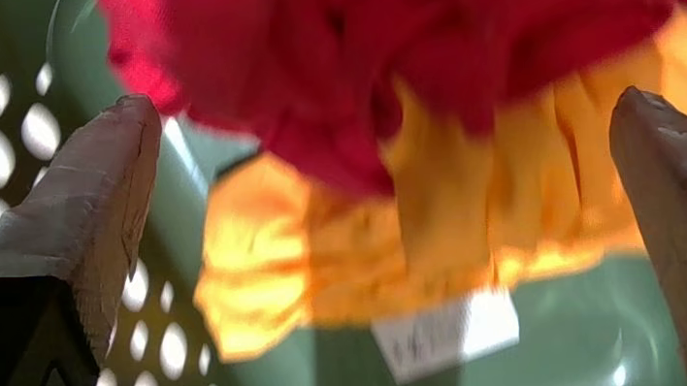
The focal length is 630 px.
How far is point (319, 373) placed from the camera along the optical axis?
0.351 metres

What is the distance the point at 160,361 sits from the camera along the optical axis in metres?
0.294

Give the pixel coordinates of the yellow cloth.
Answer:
(488, 220)

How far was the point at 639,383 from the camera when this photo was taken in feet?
1.124

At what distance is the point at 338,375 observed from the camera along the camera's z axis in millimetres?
350

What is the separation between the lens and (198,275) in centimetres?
31.5

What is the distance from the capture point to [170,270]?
1.012 ft
